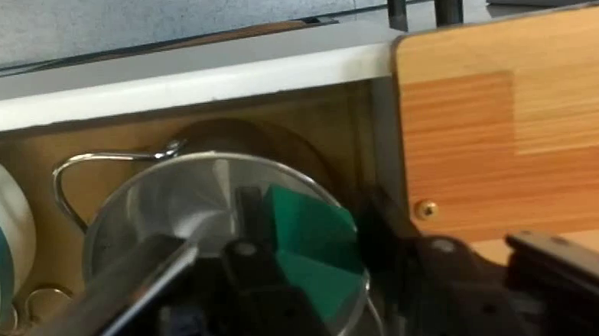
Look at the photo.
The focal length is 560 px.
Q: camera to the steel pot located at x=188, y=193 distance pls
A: 0.246 m.
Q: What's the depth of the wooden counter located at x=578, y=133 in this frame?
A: 0.200 m.
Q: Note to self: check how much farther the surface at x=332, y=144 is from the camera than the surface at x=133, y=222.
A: 0.043 m.
